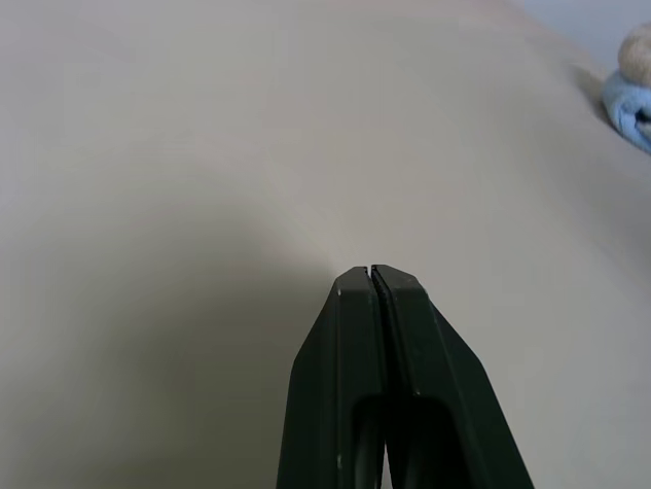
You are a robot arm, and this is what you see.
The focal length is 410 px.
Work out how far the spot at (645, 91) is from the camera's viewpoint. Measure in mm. 362 millimetres
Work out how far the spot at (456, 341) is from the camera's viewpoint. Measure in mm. 67 millimetres
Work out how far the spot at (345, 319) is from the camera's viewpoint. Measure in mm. 68 millimetres
